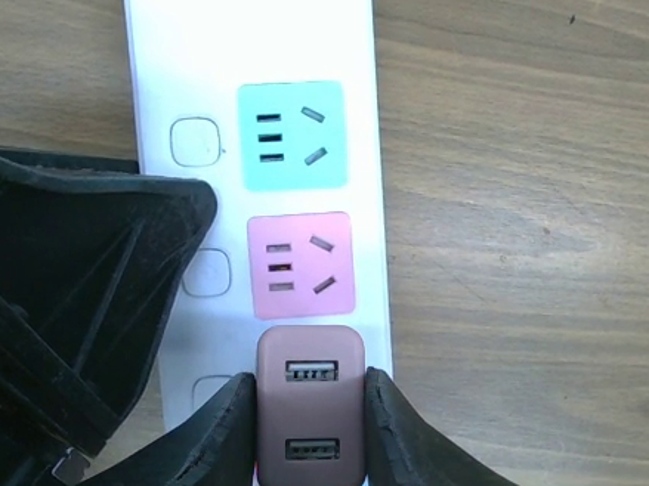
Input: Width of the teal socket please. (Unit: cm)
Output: 3.3 cm
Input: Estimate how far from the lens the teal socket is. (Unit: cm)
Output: 18.7 cm
